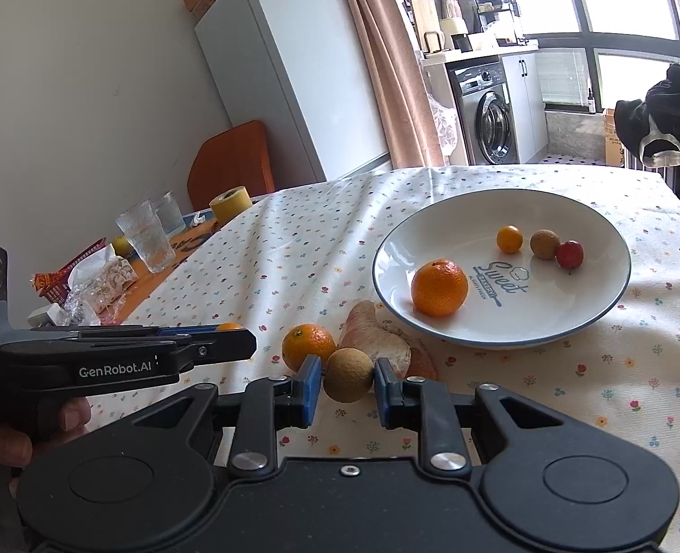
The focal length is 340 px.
What is the distance between the camera and the point at 442,271? No need to be exact. Spell it out.
twenty-three centimetres
What is the distance between the camera and the point at 351,356? No need to be exact. Spell it out.
thirteen centimetres
What is the distance between the camera and the point at 124,241? No need to be exact. Spell it out.
seventy-five centimetres
What is the distance between the camera and the point at 77,377? No need to be exact. Spell it out.
ten centimetres
What is the distance between the camera and the point at 546,64? No need to be exact. Spell it out.
one hundred eighty-nine centimetres
What is the distance between the camera and the point at 527,234? No need to be exact. Spell it out.
twenty-eight centimetres
If you stretched a string from the point at 77,377 straight to the point at 527,234, how long would it be? No need to be exact. Spell it out.
thirty-four centimetres
